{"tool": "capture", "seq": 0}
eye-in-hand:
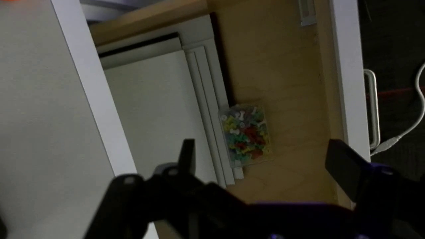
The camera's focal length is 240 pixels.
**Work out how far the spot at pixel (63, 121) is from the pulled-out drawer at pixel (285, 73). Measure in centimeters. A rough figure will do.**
29

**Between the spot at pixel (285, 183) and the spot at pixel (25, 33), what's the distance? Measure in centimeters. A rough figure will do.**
40

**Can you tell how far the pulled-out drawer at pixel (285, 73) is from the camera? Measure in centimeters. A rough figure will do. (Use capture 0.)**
35

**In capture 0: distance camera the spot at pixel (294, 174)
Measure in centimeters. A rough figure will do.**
39

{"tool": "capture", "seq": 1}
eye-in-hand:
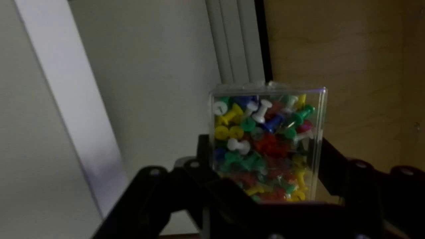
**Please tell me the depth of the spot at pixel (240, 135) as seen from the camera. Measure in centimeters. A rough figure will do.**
17

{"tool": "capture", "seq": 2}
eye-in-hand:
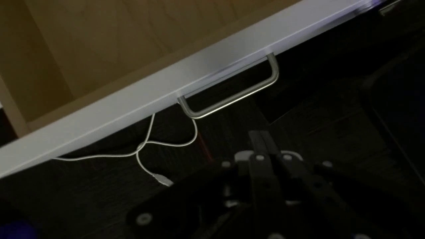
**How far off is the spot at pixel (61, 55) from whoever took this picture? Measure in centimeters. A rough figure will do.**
28

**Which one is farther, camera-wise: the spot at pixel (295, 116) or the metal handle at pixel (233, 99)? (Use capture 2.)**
spot at pixel (295, 116)

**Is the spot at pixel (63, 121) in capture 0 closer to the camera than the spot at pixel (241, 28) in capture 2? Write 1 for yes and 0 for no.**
0

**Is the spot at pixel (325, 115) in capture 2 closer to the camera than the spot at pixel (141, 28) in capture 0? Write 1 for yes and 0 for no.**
0

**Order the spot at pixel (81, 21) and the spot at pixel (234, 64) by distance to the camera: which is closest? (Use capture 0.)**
spot at pixel (81, 21)

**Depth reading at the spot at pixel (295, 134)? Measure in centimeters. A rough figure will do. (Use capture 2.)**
100

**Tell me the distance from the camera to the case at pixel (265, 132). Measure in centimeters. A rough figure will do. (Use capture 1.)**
17

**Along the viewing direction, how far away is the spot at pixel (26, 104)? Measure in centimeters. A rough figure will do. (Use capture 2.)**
22

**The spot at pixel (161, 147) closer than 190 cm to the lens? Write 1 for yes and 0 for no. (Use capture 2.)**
1

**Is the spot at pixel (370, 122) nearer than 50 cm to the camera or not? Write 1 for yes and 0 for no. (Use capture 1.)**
1

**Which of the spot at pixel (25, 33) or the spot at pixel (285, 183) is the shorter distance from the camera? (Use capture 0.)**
spot at pixel (25, 33)

